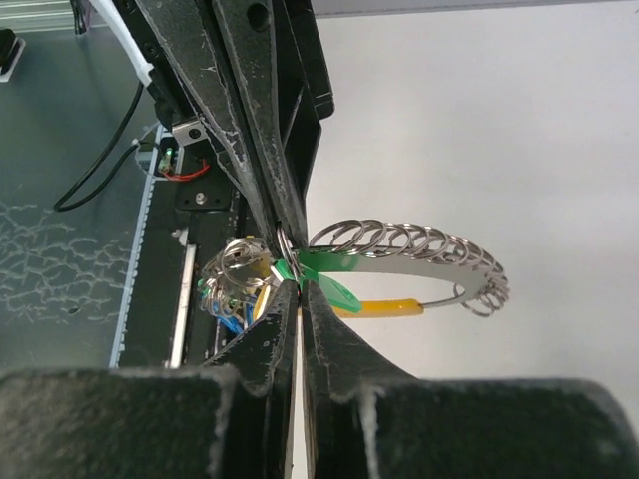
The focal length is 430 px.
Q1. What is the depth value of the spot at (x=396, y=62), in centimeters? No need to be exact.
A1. 63

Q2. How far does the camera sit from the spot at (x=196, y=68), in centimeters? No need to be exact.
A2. 15

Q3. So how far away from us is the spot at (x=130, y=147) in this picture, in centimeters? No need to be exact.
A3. 58

